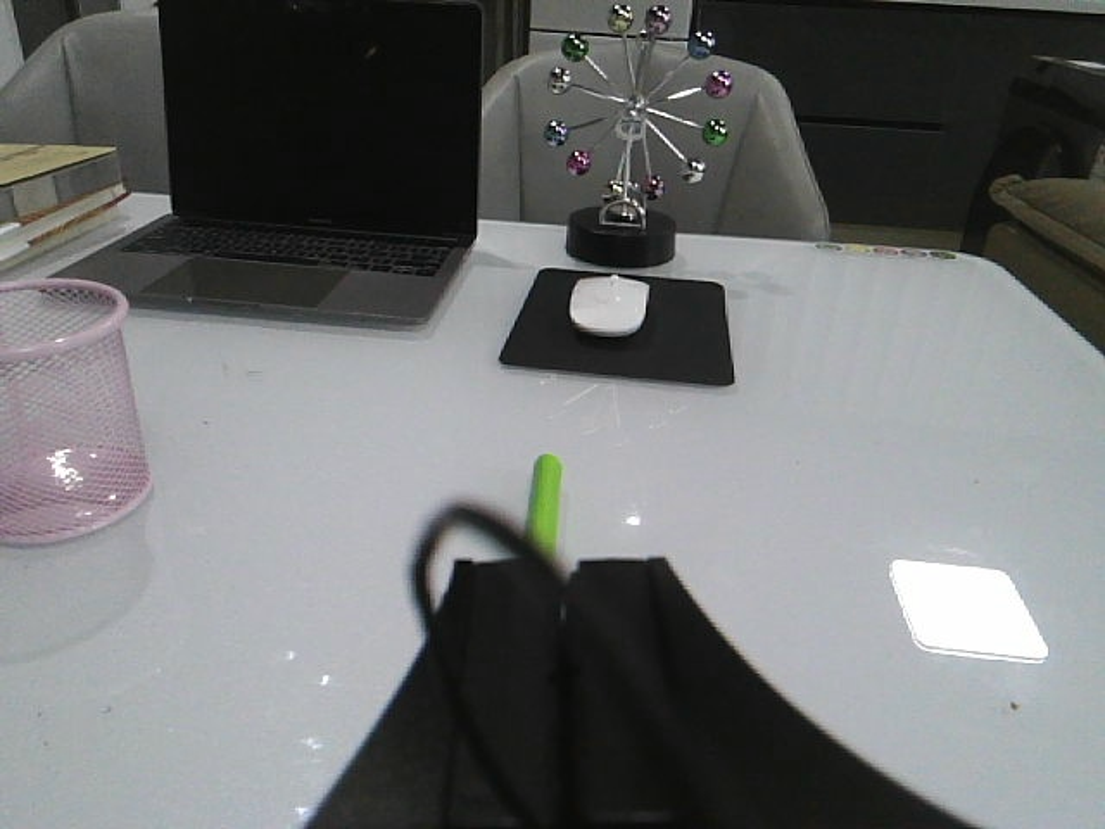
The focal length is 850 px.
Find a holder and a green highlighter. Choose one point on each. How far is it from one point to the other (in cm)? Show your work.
Holder: at (64, 410), depth: about 37.7 cm
Green highlighter: at (548, 501), depth: about 42.5 cm
Offset across the image: about 21.7 cm
Depth offset = 42.5 - 37.7 = 4.8 cm
Straight-line distance = sqrt(offset across the image^2 + depth offset^2) = sqrt(21.7^2 + 4.8^2) = 22.2 cm
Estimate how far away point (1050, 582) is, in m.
0.409
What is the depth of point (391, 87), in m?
0.782
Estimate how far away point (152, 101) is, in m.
1.175
